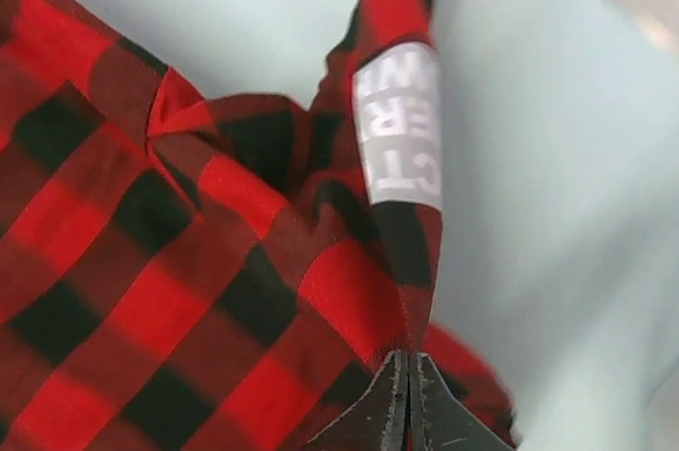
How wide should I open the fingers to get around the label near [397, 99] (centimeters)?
4 cm
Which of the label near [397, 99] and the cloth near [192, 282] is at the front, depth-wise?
the label
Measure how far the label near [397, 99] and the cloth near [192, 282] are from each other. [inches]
6 in
